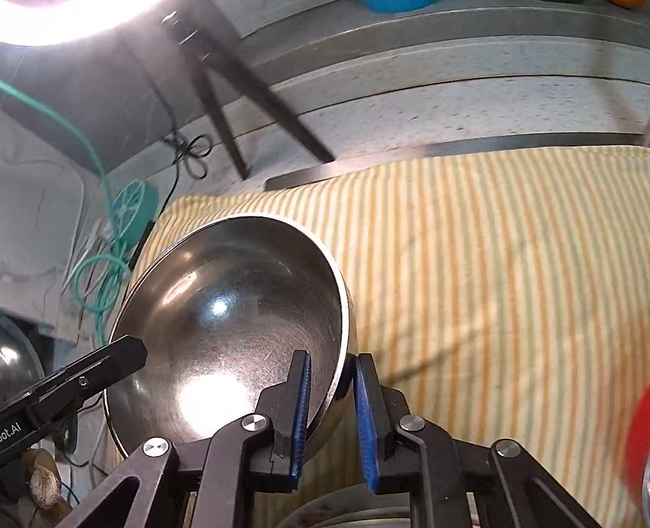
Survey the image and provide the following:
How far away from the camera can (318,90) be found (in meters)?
0.328

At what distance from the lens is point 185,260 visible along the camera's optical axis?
181 mm

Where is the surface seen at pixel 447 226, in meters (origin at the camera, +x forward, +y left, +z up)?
(0.202, -0.081, 0.025)

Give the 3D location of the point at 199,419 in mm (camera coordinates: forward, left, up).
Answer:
(153, 71, -86)

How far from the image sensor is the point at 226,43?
13.62 inches

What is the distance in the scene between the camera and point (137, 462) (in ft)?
0.181

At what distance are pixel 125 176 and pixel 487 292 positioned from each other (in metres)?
0.574

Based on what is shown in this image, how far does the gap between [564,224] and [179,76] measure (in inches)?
16.51

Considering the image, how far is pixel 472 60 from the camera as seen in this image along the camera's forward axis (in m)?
0.260

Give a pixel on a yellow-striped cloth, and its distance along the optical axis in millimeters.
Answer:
[506,275], 173 millimeters

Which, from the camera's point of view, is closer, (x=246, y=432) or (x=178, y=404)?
(x=246, y=432)

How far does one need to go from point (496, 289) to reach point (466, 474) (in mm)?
135

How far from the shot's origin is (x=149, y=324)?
17.4 centimetres

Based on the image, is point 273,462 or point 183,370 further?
point 183,370

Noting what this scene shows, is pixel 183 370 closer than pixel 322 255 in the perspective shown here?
No

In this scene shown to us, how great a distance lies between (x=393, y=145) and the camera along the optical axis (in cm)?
28.9

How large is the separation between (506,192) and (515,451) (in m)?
0.183

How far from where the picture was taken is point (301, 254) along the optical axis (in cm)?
15.6
